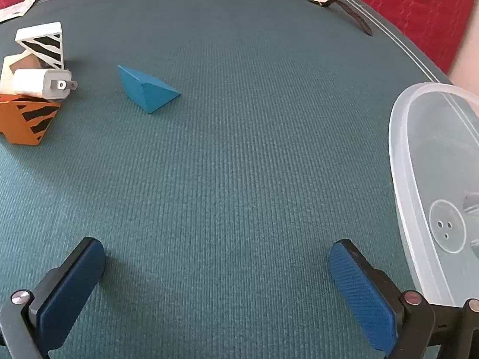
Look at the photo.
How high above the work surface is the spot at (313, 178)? 0.000 metres
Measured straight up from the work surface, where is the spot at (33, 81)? 0.027 metres
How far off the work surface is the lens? 0.116 metres
